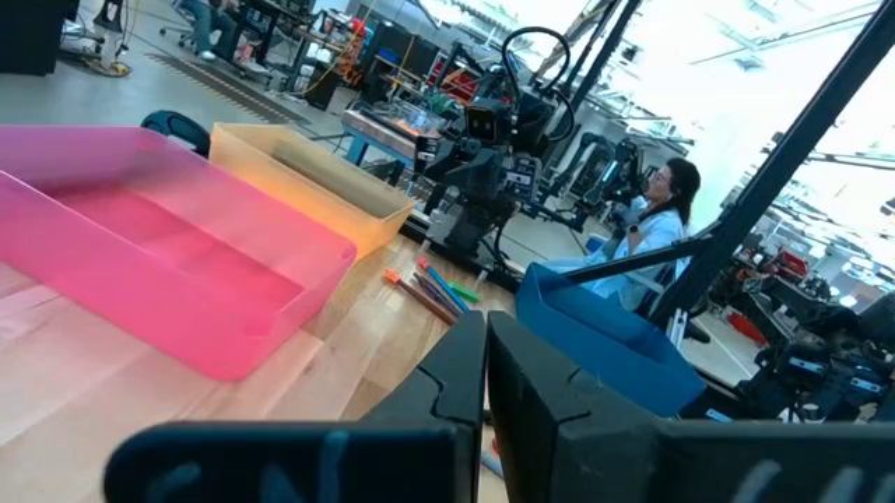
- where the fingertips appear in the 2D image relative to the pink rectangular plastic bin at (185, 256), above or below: Below.
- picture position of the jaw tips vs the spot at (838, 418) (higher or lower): Higher.
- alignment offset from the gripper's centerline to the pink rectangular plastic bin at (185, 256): Left: 25.0 cm and down: 8.4 cm.
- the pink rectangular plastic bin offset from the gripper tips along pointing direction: 28.4 cm.
